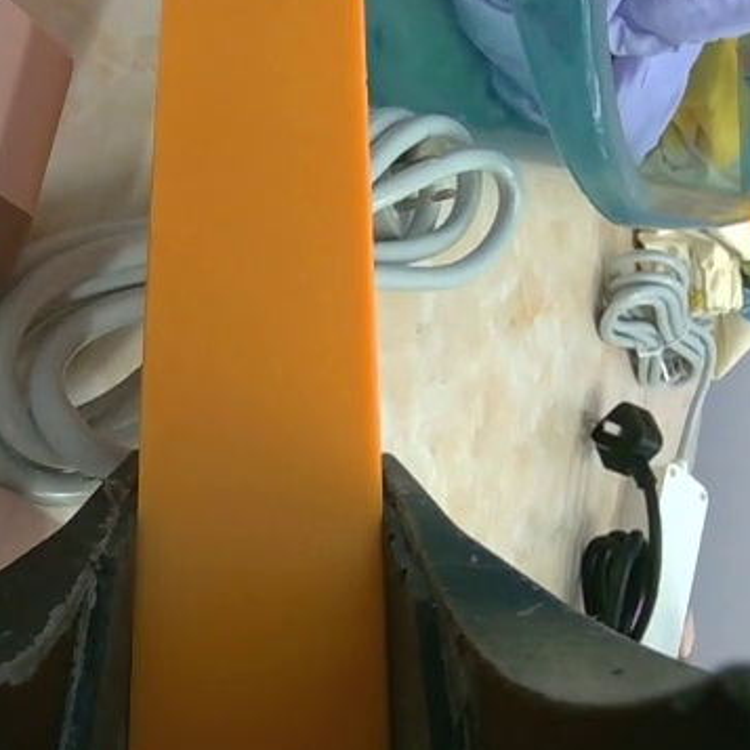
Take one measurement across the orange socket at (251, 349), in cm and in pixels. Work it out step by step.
Physical size ≈ 3.1 cm
Edges: (146, 349), (377, 349)
Apparent size = 377 − 146 = 231 px
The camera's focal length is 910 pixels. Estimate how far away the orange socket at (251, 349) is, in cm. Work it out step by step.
Depth = focal length × physical size / apparent size = 910 × 3.1 / 231 = 12.2 cm
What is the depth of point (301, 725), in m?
0.108
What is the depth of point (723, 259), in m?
0.576
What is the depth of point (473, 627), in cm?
8.0
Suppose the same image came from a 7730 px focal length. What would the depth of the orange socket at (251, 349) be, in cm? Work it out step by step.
Depth = focal length × physical size / apparent size = 7730 × 3.1 / 231 = 103.7 cm
